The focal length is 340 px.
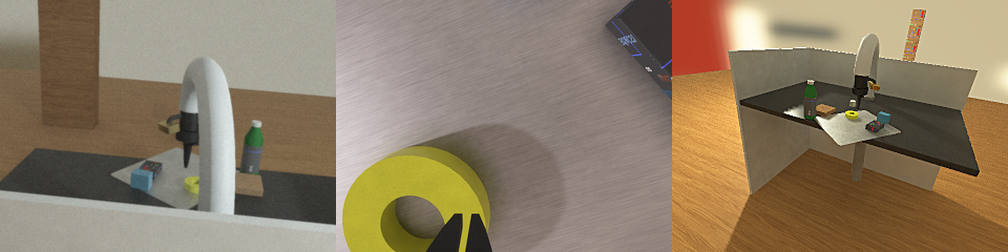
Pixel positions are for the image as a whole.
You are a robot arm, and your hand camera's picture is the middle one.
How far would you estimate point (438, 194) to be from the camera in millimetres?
159

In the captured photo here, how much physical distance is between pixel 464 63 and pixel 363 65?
0.171 ft

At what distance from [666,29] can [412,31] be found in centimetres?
11.2

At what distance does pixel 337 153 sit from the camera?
179 millimetres

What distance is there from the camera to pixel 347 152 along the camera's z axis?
179 mm

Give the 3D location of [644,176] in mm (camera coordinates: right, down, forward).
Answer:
(69, 24, 171)

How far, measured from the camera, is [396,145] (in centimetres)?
17.6

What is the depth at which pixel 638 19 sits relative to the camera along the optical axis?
13.7 centimetres

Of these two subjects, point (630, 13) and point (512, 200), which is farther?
point (512, 200)

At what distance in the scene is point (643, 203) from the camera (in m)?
0.17

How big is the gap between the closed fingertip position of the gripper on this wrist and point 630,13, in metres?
0.10

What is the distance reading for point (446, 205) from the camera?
0.16m

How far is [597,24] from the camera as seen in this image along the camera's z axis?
16.0 cm

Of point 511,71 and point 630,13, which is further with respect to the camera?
point 511,71

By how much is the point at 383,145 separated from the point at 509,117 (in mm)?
67

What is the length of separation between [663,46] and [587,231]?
0.313 ft

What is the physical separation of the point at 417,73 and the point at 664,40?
111mm

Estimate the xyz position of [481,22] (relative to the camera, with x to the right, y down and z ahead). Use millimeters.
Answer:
(-11, -49, 163)

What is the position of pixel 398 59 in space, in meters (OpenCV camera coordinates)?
(-0.053, -0.033, 0.169)

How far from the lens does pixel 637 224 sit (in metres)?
0.17

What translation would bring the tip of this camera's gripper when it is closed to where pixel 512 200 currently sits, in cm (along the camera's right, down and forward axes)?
(1.8, 0.4, 5.4)

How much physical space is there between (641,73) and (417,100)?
0.11 m
